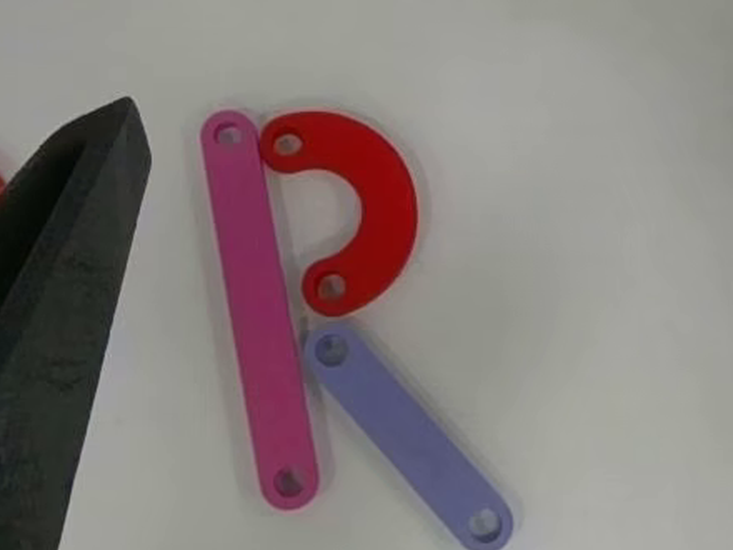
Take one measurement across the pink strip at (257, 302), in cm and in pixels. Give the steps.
Actual size ≈ 13.0 cm
Endpoints: (224, 113), (294, 506)
Size in the image = sqrt((294 - 224)^2 + (506 - 113)^2) = 399 px
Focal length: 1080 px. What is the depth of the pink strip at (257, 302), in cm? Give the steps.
Distance from the camera = focal length * actual size / size in the image = 1080 * 13.0 / 399 = 35.2 cm
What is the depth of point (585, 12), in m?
0.39
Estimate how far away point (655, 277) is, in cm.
36.2
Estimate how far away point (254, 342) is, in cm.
33.7
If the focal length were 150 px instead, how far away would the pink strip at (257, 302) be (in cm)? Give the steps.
Distance from the camera = focal length * actual size / size in the image = 150 * 13.0 / 399 = 4.9 cm
